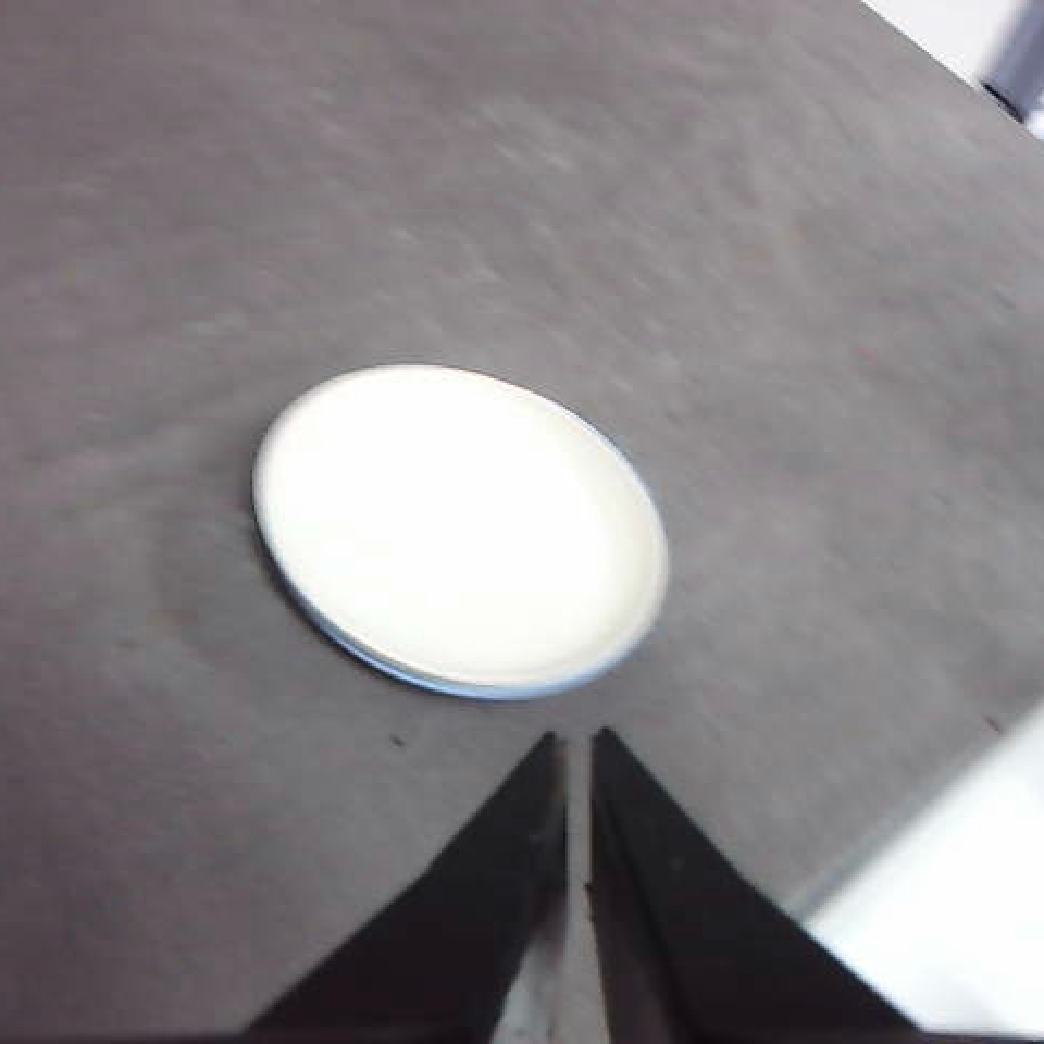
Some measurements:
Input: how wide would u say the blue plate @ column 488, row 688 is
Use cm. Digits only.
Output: 21.4
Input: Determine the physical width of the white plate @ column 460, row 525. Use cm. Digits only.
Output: 21.4
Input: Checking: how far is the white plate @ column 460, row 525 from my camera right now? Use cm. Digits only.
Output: 51.8
